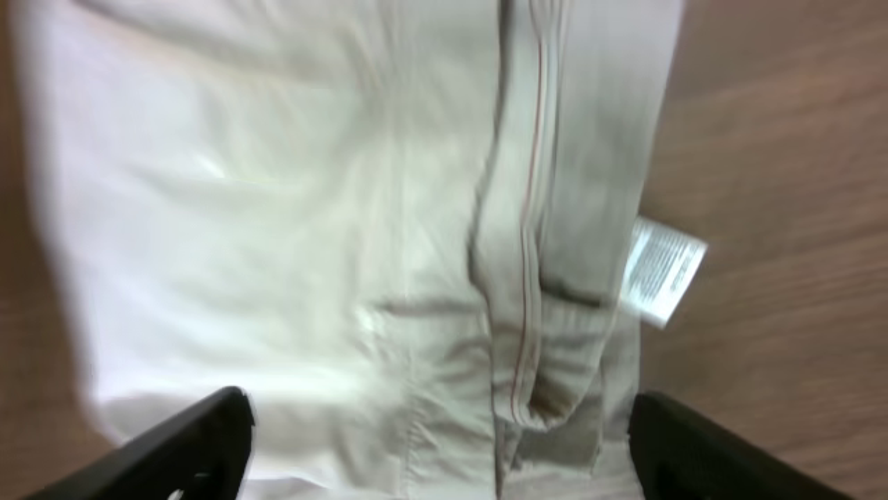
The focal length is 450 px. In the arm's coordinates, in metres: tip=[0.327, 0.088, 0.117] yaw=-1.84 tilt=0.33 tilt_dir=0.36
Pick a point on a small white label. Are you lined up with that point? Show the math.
Small white label: at (665, 270)
Going straight down, the gripper lands at: (489, 285)
Offset right in the image ≈ 0.077 m
Offset up in the image ≈ 0.008 m
Image right, in the arm's axes = (cos(yaw), sin(yaw)) = (cos(-1.84), sin(-1.84)) = (-0.266, -0.964)
Image up, in the arm's axes = (-sin(yaw), cos(yaw)) = (0.964, -0.266)
Move = offset right × image right + offset up × image up = 0.077 × (-0.266, -0.964) + 0.008 × (0.964, -0.266) = (-0.013, -0.076) m
Target = tip + move = (0.327, 0.088) + (-0.013, -0.076) = (0.314, 0.012) m
Length of the move = √((-0.013)² + (-0.076)²) = 0.077 m
Lined up (within 0.02 m)? 0.077 ≥ 0.02, so no
